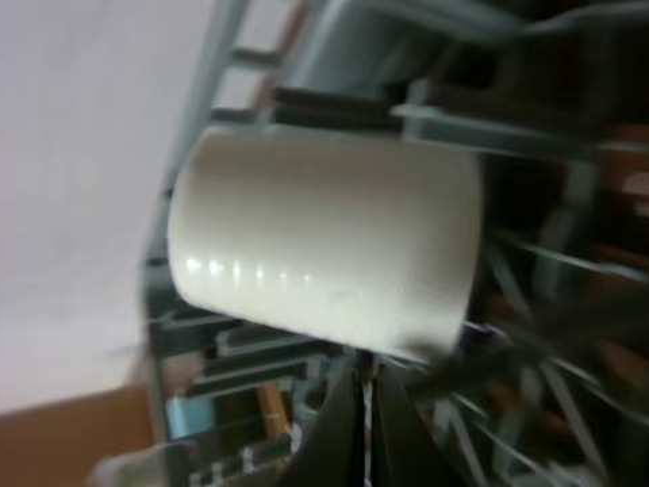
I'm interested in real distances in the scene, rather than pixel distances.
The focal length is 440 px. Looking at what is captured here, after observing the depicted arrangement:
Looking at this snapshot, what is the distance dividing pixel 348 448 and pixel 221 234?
71 mm

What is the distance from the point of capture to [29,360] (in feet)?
2.877

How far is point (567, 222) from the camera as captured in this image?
0.136m

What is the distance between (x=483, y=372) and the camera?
5.11 inches

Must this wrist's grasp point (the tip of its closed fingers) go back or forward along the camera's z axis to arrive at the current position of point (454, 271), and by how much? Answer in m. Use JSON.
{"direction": "forward", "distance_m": 0.018}

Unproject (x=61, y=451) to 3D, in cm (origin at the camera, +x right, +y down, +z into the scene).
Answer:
(-67.3, 53.4, 117.6)

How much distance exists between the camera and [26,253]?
542 millimetres

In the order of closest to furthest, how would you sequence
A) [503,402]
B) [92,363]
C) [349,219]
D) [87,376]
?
[349,219] → [503,402] → [92,363] → [87,376]

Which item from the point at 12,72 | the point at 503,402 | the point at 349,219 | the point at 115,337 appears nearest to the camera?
the point at 349,219

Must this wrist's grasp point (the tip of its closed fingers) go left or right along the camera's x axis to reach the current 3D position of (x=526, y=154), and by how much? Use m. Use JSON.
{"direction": "right", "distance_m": 0.049}

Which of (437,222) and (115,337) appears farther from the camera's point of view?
(115,337)

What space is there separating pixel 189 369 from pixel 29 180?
24.7 cm

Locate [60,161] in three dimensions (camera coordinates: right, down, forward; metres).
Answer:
(-0.242, -0.075, 0.421)

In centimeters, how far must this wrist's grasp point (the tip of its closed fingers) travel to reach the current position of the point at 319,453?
3.6

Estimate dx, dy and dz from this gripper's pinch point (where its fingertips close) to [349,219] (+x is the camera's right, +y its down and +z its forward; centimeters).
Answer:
(-0.1, -4.0, 1.5)

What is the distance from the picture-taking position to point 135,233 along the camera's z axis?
565mm

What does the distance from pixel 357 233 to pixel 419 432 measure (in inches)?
2.17

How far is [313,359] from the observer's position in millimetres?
291

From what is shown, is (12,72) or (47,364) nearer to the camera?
(12,72)

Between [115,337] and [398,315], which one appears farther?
[115,337]

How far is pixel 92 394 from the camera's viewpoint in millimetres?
1259

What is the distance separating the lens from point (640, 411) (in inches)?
4.57

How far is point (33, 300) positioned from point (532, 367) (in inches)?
27.79

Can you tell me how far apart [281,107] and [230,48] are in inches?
2.36

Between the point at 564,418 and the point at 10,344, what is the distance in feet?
2.912

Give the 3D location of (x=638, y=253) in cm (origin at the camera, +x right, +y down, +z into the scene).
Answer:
(9.9, 0.3, 13.0)

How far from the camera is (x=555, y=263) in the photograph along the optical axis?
14.2 cm
